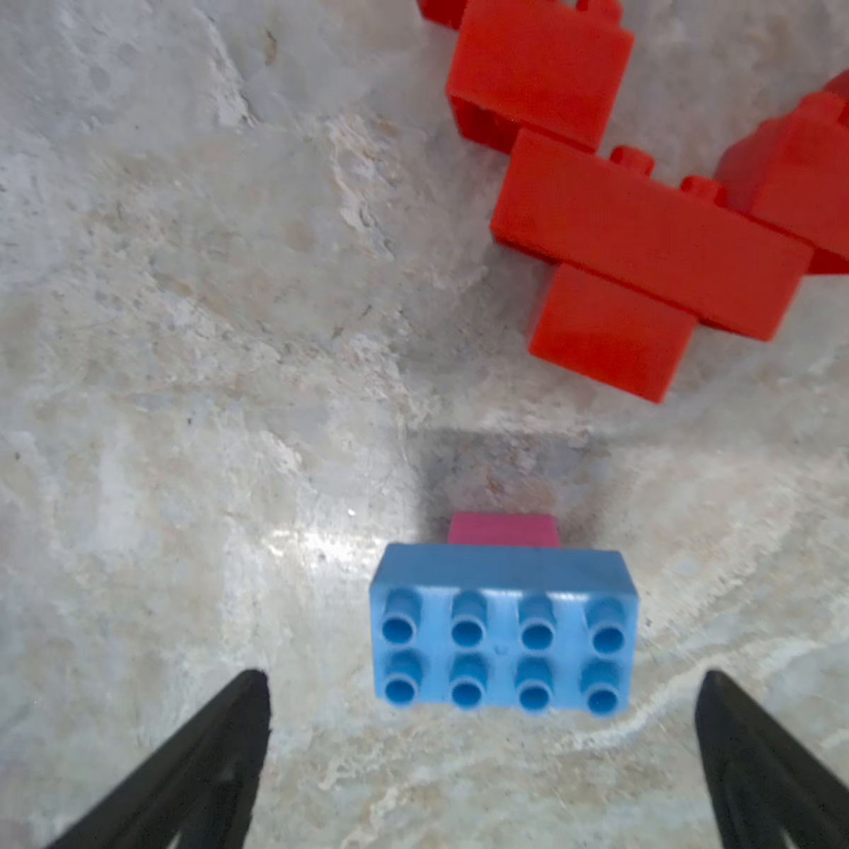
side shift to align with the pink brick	right by 0.2 cm
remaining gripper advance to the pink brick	5.0 cm
